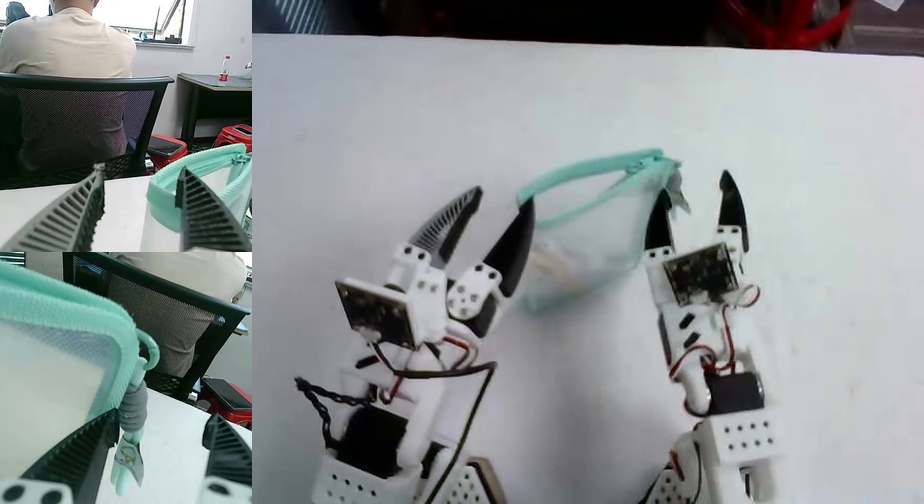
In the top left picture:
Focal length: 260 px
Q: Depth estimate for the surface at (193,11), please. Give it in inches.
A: 82.9 inches.
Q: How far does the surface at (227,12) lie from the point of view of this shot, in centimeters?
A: 217.2 centimeters.
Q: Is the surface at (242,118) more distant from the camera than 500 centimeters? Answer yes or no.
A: No.
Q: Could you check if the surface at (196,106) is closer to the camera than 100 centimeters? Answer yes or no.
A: No.
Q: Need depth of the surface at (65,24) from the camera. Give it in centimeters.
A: 68.3 centimeters.
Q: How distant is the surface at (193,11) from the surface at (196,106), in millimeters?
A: 751 millimeters.
